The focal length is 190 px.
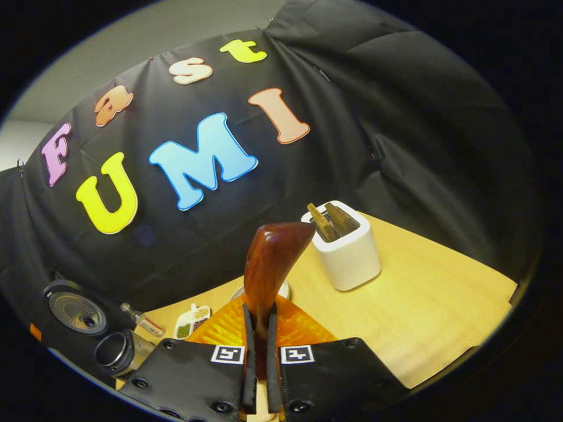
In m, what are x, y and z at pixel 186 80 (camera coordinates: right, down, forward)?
(-0.429, -0.726, 0.602)

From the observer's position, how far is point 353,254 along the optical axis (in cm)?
35.1

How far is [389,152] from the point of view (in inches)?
28.19

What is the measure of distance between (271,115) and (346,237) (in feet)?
2.25

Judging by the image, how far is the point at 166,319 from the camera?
0.55m

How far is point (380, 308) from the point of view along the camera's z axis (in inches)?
12.22

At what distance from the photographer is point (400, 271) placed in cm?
37.0

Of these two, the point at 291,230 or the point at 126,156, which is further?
the point at 126,156

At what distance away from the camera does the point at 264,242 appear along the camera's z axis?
0.289ft

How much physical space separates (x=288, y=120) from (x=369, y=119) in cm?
37.8

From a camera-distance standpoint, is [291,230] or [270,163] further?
[270,163]

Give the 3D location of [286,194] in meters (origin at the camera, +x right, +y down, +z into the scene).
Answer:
(0.022, -0.081, 0.809)

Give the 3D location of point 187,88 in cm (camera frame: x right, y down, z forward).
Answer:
(-41.3, -66.2, 61.2)

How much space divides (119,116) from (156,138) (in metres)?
0.29

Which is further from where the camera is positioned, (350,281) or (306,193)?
(306,193)

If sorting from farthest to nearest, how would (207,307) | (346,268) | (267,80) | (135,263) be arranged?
(267,80) > (135,263) > (207,307) > (346,268)

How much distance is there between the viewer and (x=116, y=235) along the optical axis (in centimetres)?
57.4

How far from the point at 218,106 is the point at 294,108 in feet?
1.15

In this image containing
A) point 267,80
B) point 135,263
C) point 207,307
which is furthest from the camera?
point 267,80

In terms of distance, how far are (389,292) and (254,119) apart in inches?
33.21

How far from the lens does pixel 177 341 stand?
0.06 m

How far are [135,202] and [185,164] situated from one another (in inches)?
10.88

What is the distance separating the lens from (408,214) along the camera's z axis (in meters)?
0.75
